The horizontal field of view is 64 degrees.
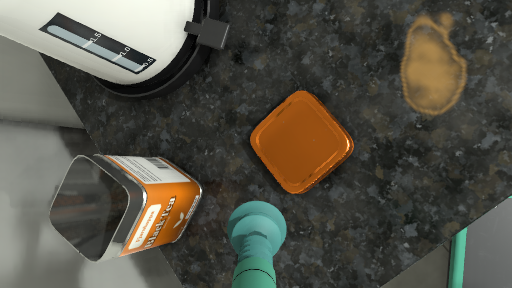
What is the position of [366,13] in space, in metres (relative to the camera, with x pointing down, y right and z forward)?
(-0.120, 0.101, 0.373)

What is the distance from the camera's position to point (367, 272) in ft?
1.182

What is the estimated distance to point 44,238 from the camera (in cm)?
68.9

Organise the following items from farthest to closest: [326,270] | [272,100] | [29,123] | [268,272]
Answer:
[29,123], [272,100], [326,270], [268,272]

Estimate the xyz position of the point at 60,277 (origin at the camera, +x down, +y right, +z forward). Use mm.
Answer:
(216, -317, 660)

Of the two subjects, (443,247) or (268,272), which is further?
(443,247)

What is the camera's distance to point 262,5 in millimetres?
415

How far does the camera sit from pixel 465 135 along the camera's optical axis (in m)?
0.336

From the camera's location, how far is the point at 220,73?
1.411ft

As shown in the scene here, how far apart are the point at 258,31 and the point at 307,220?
0.195m

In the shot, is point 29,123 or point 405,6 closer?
point 405,6

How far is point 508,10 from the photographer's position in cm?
32.9

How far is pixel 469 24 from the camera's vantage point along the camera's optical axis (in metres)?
0.339

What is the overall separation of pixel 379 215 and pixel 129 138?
0.289 meters

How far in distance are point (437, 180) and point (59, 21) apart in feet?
1.079

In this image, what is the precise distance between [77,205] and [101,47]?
151 millimetres

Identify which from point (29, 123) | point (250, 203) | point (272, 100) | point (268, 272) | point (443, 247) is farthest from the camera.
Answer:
point (443, 247)

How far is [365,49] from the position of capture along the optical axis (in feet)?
1.220

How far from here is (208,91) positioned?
43.5 centimetres

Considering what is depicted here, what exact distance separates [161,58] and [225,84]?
0.070 metres

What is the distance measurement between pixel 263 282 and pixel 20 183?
2.362ft

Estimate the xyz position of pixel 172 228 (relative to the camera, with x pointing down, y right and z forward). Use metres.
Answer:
(0.085, -0.084, 0.411)

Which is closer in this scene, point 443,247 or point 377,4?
point 377,4
